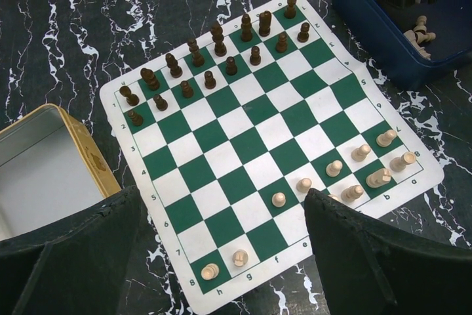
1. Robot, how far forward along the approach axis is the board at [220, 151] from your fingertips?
0.159 m ahead.
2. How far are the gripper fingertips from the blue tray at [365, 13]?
That's about 0.343 m.
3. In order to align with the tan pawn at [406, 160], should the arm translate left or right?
Right.
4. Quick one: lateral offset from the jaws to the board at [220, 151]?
I'd say 0.005 m left.
